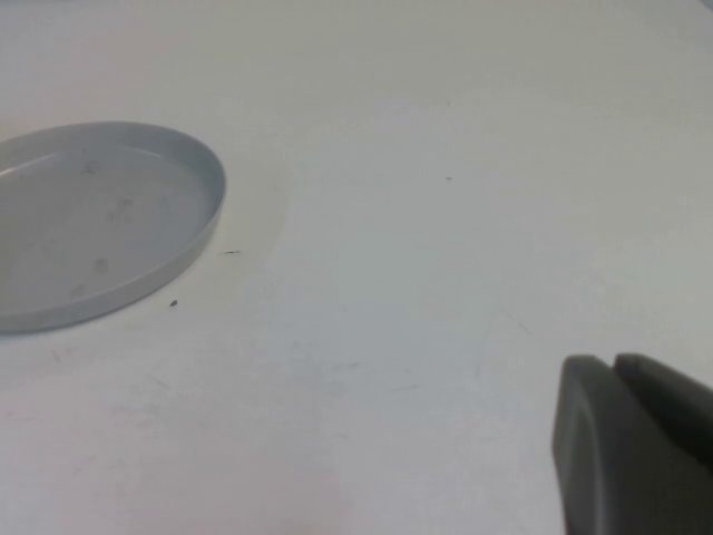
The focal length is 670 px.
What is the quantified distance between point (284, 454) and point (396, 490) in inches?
1.91

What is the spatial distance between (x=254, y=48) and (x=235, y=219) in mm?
269

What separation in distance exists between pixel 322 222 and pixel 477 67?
0.255 metres

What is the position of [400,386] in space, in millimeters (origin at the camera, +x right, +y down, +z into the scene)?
(21, 47, 307)

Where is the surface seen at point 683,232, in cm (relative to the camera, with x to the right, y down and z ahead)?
(18.9, -2.9, 39.3)

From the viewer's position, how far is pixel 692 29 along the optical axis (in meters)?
0.635

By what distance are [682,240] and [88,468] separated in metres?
0.329

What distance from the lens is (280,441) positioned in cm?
28.5

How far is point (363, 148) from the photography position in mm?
474

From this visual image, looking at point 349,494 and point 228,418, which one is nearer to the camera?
point 349,494

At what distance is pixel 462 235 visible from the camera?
394 mm

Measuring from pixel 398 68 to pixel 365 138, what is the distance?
0.406ft

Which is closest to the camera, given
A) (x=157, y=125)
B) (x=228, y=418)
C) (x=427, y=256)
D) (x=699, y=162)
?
(x=228, y=418)

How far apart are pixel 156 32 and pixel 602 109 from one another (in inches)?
16.24

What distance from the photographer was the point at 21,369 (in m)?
0.319

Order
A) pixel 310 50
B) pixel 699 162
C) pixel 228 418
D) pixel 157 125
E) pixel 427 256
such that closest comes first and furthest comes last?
pixel 228 418, pixel 427 256, pixel 699 162, pixel 157 125, pixel 310 50

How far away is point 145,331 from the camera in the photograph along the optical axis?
33.8 cm

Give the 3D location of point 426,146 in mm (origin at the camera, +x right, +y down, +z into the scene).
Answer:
(50, -95, 474)

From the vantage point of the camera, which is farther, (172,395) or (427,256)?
(427,256)

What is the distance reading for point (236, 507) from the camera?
0.262 metres

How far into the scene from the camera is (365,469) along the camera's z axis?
0.274m

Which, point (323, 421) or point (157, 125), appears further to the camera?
point (157, 125)

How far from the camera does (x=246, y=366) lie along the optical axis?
31.9 cm
